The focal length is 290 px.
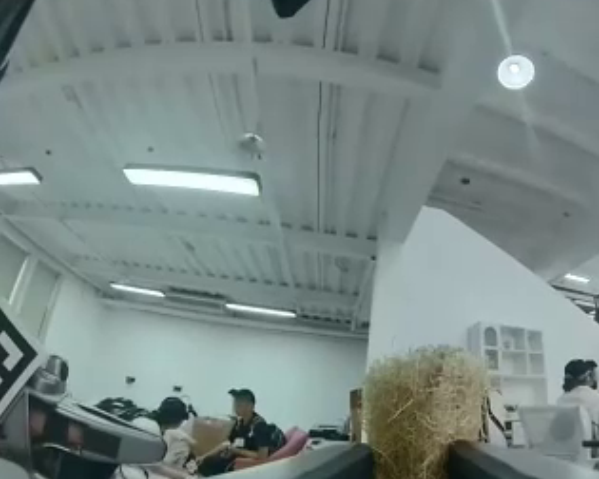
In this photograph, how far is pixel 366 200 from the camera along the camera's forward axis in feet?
8.536

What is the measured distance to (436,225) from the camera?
3660mm

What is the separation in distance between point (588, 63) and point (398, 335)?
5.193 m

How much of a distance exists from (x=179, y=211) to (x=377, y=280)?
2.362 m

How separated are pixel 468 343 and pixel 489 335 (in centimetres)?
26.8

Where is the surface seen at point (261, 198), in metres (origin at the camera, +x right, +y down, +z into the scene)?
(-0.367, -0.390, 2.939)

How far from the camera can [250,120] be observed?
216.1 cm

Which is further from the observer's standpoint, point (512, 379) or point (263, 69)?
point (512, 379)

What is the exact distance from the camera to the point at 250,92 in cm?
195.3

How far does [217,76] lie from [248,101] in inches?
10.11

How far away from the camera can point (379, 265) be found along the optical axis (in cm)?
257.8

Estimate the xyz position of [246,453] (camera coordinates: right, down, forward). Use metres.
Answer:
(-0.627, 1.883, 2.315)

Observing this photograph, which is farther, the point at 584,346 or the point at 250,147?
the point at 584,346

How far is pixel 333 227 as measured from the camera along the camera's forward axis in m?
3.069

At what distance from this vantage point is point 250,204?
10.040 ft

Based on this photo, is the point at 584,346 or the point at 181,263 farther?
the point at 181,263

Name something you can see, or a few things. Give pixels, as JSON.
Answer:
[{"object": "scrubber", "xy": [423, 411]}]

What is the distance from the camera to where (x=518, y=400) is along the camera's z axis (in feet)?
7.205
